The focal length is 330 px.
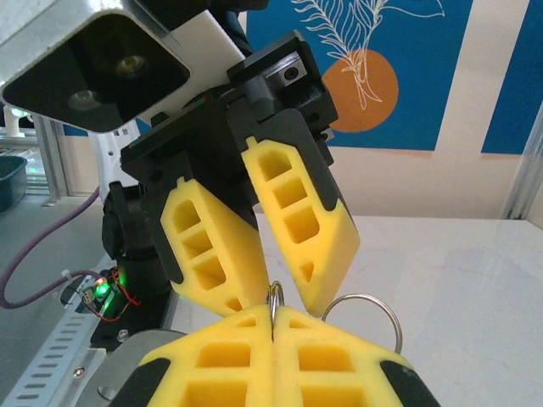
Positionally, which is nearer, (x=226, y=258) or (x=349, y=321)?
(x=226, y=258)

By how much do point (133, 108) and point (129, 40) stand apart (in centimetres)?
2.7

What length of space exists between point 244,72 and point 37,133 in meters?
0.67

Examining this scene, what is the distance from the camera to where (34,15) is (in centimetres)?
7.6

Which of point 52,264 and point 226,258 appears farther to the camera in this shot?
point 52,264

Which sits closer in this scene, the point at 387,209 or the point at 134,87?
the point at 134,87

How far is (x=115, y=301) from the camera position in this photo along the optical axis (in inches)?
15.97

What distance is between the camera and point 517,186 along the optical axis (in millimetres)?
756

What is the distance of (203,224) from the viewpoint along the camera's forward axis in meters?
0.12

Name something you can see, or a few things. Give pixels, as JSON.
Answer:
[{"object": "held ring", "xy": [274, 297]}]

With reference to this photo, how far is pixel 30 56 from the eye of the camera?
0.256ft

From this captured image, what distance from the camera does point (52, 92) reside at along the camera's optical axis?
8.9 cm

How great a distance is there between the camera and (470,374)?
0.35 metres

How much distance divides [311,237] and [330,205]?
12 mm

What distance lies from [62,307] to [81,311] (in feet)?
0.09

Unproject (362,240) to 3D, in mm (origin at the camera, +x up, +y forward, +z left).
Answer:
(-67, 602, -168)

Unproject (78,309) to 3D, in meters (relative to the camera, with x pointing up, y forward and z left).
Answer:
(-0.129, 0.401, 0.232)

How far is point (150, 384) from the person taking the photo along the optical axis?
57 millimetres
